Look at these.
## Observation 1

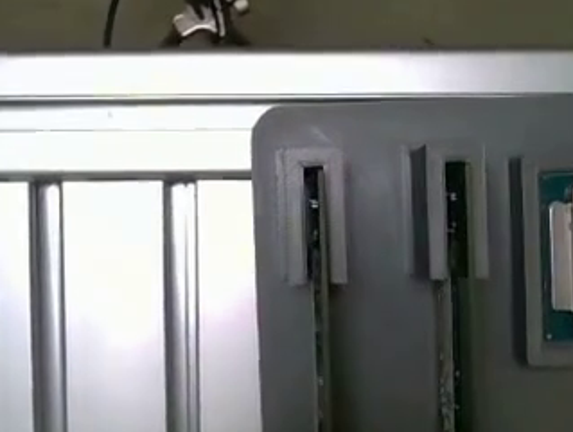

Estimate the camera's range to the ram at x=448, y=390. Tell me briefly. Looks like 19.5 cm.
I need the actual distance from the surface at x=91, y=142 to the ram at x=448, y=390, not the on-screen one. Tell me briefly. Roughly 12.6 cm in a straight line.
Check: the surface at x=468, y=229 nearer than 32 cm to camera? yes
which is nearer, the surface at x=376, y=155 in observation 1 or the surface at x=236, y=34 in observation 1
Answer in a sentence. The surface at x=376, y=155 in observation 1 is closer.
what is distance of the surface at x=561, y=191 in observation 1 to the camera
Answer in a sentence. It's roughly 19.1 cm from the lens.
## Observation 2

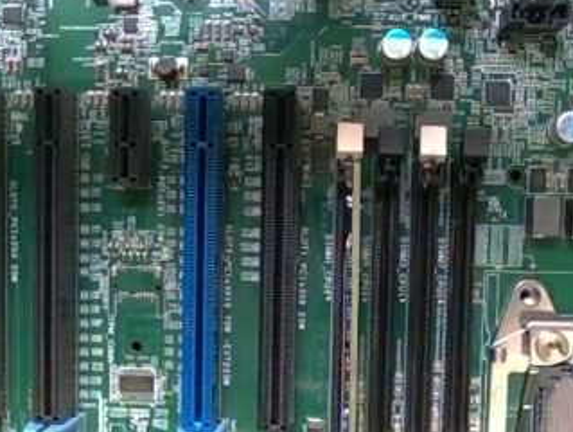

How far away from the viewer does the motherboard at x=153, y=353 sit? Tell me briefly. About 19.6 cm.
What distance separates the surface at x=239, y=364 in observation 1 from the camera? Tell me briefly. 21.0 cm.
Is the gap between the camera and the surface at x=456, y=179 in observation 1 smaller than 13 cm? no
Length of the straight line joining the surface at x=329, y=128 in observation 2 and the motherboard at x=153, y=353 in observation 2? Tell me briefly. Somewhere around 7.9 cm.
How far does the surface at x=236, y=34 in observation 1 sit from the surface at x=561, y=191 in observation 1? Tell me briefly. About 56.1 cm, straight-line.
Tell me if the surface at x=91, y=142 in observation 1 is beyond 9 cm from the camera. yes
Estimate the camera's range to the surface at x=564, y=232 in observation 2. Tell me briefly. About 18.6 cm from the camera.
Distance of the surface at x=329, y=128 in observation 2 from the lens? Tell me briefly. Depth: 19.4 cm.
